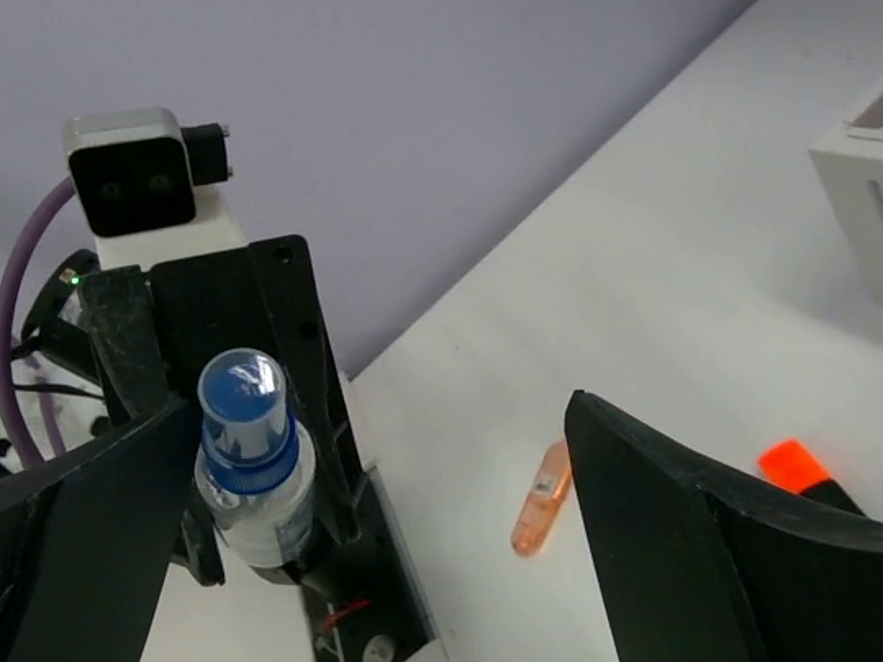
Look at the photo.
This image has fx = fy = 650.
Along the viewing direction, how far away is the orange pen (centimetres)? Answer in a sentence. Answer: The estimated depth of the orange pen from the camera is 46.1 centimetres.
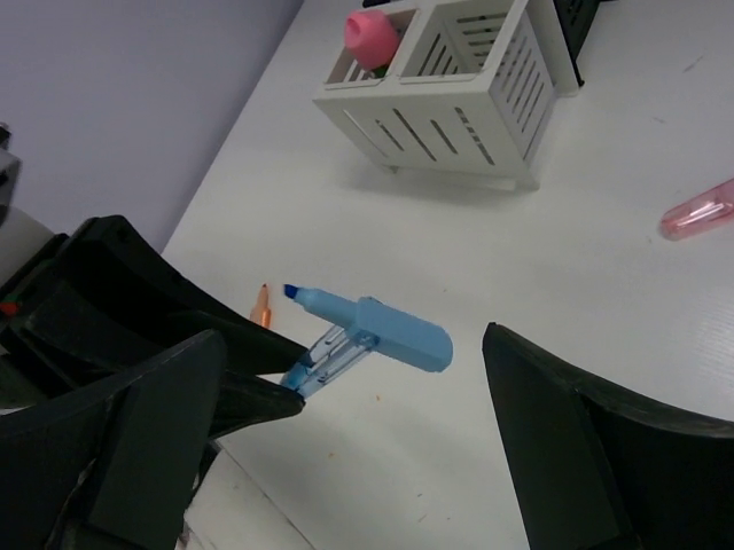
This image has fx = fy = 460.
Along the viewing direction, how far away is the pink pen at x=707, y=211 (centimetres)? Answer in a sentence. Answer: The estimated depth of the pink pen at x=707, y=211 from the camera is 31.7 centimetres.
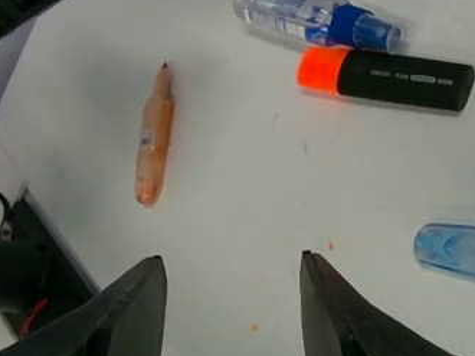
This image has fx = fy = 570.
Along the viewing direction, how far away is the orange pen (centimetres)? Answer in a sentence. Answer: The estimated depth of the orange pen from the camera is 44.1 centimetres.
